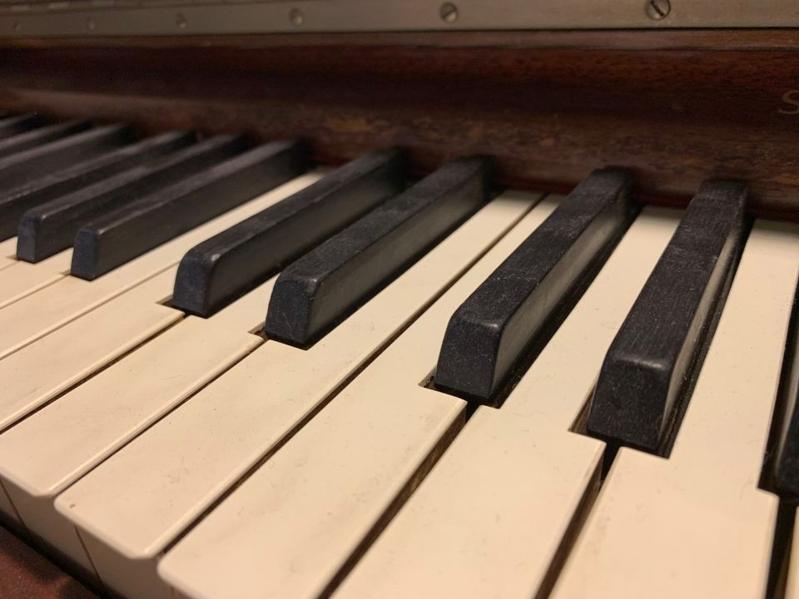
- What depth would a depth sensor at the camera report for the black piano key seen at [670, 321]?
a: 22.0 centimetres
b: 46.8 centimetres
c: 211.8 centimetres
d: 99.6 centimetres
- a
